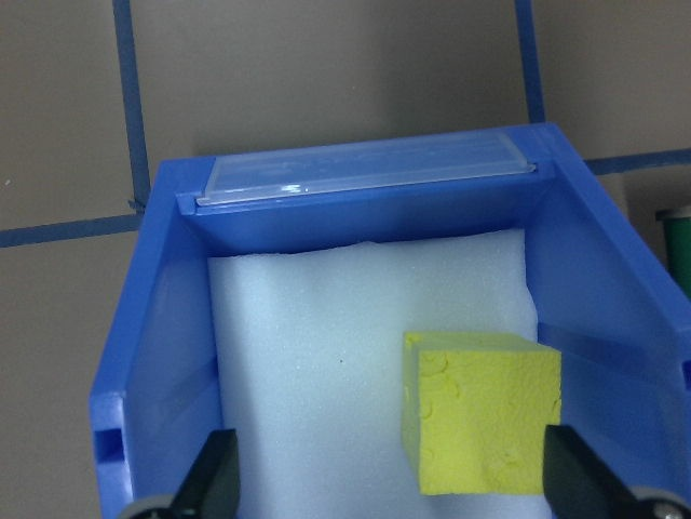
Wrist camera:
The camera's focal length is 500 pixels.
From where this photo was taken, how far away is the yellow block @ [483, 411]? Approx. 20.7 centimetres.
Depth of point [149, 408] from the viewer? Approx. 17.9 centimetres.
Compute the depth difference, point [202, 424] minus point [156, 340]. Approx. 4.7 centimetres.
